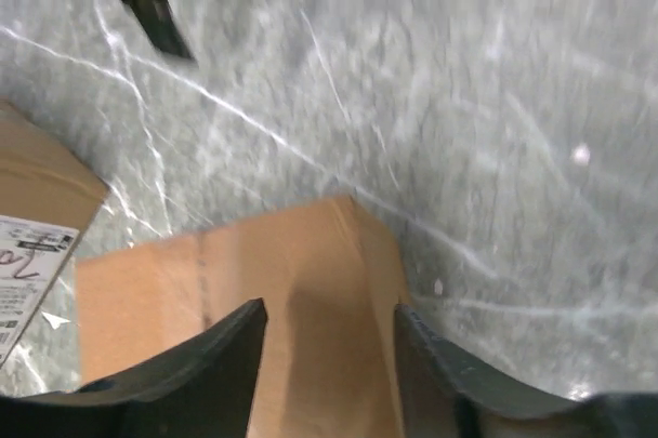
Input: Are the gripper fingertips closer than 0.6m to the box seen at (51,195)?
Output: yes
